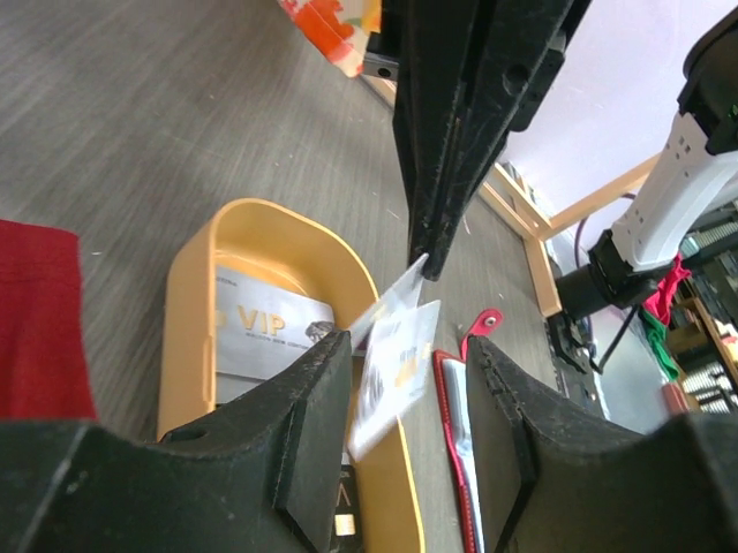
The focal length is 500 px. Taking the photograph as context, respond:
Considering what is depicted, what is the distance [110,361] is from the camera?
0.202 meters

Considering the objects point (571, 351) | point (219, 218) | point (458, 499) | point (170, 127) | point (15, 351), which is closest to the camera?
point (15, 351)

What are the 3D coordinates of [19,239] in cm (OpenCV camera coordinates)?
(-12.8, -1.4, 19.4)

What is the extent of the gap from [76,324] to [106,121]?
0.120 metres

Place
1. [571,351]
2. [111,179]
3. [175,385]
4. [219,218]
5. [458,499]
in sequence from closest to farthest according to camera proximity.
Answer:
[175,385]
[219,218]
[111,179]
[458,499]
[571,351]

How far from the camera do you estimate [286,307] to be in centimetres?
26.6

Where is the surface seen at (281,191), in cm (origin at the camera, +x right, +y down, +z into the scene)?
(-5.7, -5.6, 33.7)

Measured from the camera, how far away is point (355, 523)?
226mm

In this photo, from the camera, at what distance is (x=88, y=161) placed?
0.789 feet

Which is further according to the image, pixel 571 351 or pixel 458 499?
pixel 571 351

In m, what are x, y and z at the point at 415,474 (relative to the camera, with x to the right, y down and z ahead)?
(0.028, 0.118, 0.295)

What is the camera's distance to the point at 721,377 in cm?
286.6

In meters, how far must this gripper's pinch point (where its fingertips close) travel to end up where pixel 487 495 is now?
0.059

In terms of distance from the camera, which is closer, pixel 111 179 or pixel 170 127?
pixel 111 179

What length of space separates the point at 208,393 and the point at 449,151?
0.119 meters

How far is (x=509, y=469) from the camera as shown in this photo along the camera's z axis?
76 mm

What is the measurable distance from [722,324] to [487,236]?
302.7 centimetres

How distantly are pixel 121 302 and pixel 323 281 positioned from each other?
0.352 feet

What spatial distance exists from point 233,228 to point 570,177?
0.774 m

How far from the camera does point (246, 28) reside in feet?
1.342

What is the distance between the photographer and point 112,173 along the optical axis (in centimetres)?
24.7

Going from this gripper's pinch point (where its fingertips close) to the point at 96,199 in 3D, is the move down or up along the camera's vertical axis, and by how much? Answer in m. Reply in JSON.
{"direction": "up", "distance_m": 0.053}

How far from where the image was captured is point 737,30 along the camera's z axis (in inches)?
13.73

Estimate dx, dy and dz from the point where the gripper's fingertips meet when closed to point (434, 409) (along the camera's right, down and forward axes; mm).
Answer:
(34, 73, 192)

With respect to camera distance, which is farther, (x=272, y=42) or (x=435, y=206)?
(x=272, y=42)

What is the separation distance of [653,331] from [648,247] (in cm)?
61.0

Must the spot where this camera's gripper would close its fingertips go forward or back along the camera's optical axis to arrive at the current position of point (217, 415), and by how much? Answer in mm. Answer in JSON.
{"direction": "back", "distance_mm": 65}
